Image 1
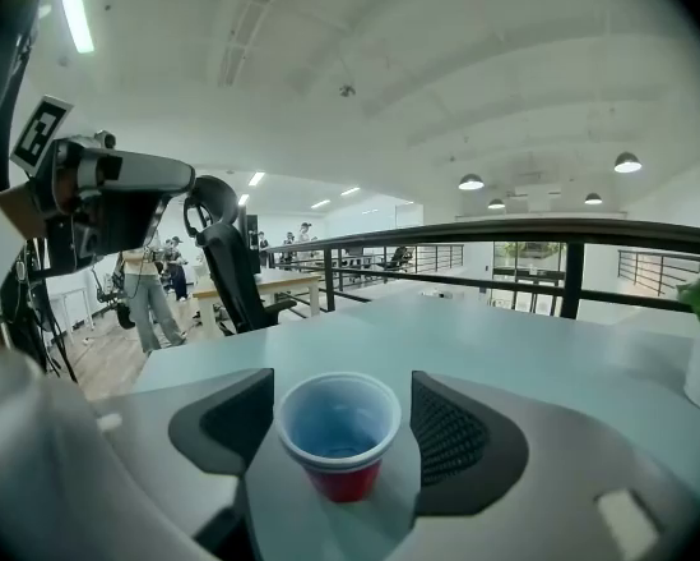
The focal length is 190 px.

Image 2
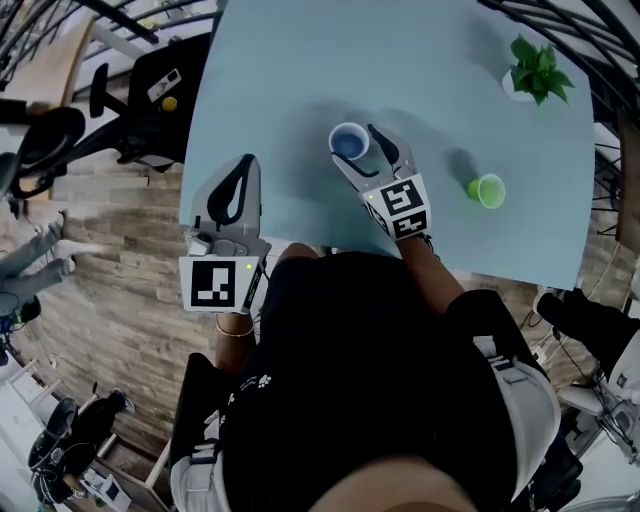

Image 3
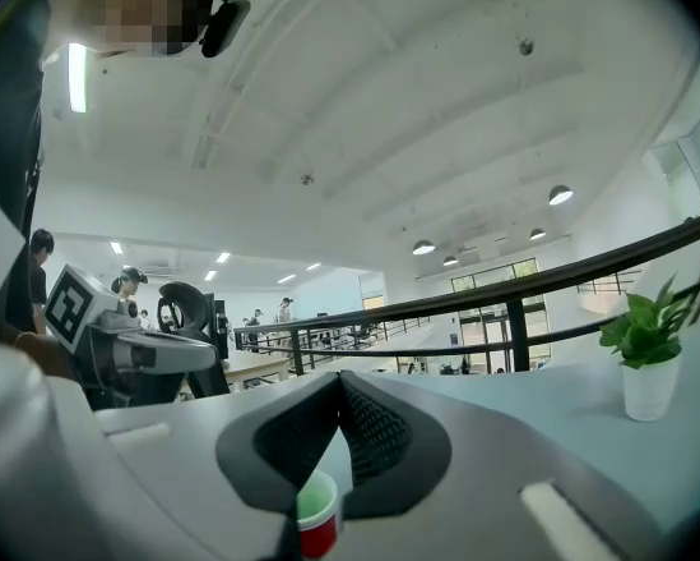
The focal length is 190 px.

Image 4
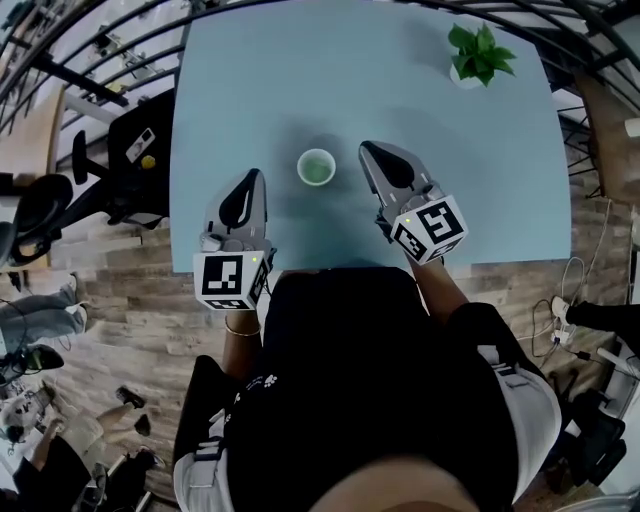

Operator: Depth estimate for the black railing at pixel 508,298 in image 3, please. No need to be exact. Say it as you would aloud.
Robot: Two feet.
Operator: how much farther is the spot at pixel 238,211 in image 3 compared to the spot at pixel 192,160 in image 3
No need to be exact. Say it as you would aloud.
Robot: Three feet.
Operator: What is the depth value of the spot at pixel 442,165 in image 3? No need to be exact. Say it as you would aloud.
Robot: Twelve feet.
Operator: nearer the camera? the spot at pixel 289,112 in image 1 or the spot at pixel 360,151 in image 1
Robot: The spot at pixel 289,112 in image 1.
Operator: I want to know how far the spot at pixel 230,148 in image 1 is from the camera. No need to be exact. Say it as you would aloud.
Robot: Seven feet.
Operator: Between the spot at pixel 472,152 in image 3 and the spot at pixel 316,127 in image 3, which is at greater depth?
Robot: The spot at pixel 472,152 in image 3.
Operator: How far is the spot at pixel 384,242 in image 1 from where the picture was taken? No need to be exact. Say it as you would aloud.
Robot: Three feet.
